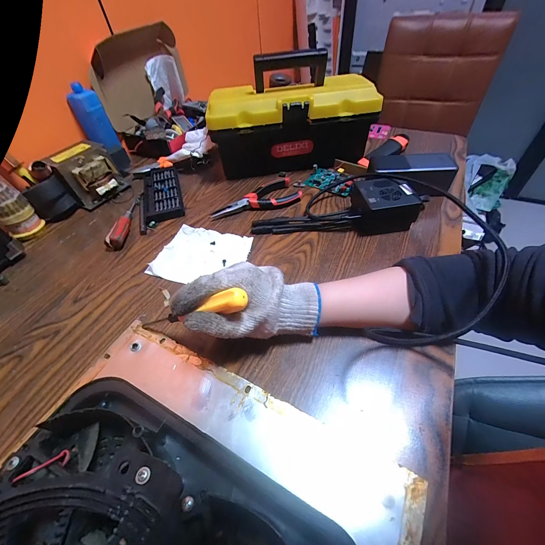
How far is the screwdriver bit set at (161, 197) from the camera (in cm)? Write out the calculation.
Edges: (163, 168), (163, 221)
Physical size across the view ≈ 9.9 cm
Size in the image = 221 - 168 = 53 px
Focal length ≈ 270 px
Depth = focal length * physical size / size in the image = 270 * 9.9 / 53 = 50.4 cm
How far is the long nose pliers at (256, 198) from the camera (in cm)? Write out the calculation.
Edges: (210, 218), (289, 184)
Physical size across the view ≈ 14.9 cm
Size in the image = sqrt((289 - 210)^2 + (218 - 184)^2) = 86 px
Depth = focal length * physical size / size in the image = 270 * 14.9 / 86 = 46.8 cm
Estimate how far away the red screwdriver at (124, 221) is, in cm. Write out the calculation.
Edges: (139, 196), (115, 251)
Physical size across the view ≈ 10.1 cm
Size in the image = sqrt((139 - 115)^2 + (251 - 196)^2) = 60 px
Depth = focal length * physical size / size in the image = 270 * 10.1 / 60 = 45.5 cm
